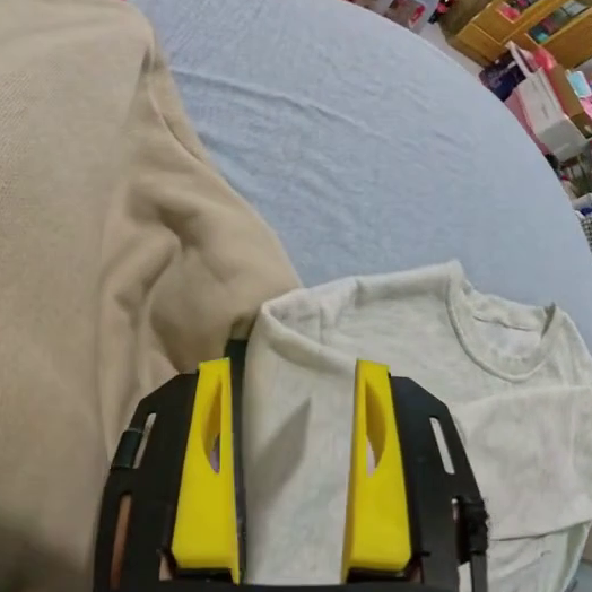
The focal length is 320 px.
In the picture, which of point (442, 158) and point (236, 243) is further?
point (442, 158)

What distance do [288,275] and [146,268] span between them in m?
0.085

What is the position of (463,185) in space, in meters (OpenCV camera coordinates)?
(0.194, -0.137, 0.344)

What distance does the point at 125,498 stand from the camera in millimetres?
61

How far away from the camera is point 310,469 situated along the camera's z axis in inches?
7.26

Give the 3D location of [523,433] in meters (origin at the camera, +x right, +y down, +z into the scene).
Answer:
(0.262, 0.139, 0.283)

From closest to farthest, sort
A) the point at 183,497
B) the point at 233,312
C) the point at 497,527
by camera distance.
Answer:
the point at 183,497 < the point at 233,312 < the point at 497,527

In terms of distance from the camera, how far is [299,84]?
11.77 inches

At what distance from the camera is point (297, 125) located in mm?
284

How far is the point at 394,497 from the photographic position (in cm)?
6.4

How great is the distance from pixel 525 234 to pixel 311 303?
36.3 centimetres

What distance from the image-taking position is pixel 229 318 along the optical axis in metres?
0.168

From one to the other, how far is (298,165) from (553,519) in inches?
20.61

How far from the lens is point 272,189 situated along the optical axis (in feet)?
0.850

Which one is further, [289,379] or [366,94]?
[366,94]

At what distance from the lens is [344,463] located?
20.0cm

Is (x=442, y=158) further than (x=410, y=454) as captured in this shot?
Yes

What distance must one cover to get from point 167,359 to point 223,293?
0.056 meters

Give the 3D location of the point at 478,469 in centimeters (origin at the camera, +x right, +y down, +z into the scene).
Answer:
(18.3, 15.9, 24.9)

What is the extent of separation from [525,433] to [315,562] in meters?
0.275

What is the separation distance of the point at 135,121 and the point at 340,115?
0.654 feet

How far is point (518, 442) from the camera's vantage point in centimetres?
27.6

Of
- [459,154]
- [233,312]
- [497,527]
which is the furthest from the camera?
[459,154]
